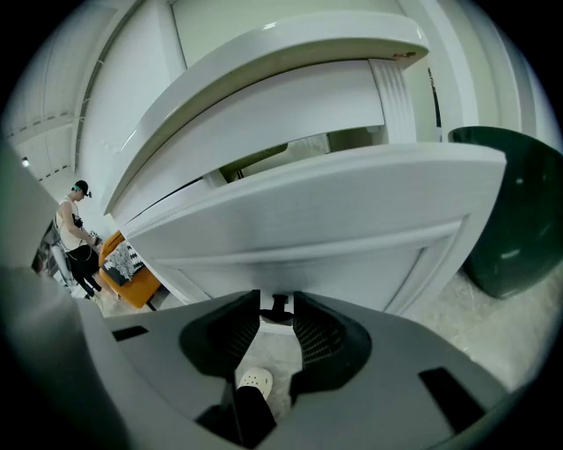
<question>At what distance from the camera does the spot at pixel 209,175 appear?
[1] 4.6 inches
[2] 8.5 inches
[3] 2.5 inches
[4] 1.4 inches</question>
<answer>2</answer>
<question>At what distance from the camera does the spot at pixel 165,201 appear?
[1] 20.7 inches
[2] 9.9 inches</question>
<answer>2</answer>
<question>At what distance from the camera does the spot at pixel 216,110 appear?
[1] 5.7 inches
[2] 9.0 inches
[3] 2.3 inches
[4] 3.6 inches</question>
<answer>1</answer>
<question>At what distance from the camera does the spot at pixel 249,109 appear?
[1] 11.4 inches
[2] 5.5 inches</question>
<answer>2</answer>
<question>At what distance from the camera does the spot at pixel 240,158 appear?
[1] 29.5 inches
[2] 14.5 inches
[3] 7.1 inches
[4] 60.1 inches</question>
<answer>3</answer>
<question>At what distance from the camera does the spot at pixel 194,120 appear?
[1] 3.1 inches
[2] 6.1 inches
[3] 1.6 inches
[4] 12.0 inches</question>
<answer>2</answer>
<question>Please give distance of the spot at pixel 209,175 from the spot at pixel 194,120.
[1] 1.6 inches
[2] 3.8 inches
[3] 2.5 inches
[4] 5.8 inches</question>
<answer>2</answer>
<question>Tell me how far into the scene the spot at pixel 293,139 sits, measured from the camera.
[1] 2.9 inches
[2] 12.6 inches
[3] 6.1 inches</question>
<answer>3</answer>
